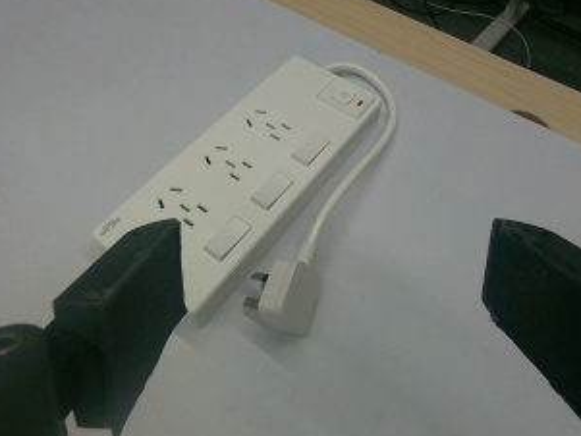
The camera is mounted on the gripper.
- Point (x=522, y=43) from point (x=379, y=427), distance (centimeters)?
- 161.3 cm or so.
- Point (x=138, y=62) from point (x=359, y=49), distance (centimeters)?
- 20.1 cm or so.
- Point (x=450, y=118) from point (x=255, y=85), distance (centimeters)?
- 16.6 cm or so.
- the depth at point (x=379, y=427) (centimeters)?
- 22.3 cm from the camera.
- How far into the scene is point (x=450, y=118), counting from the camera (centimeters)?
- Approximately 34.5 cm.
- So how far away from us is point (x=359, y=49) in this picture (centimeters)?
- 38.8 cm.
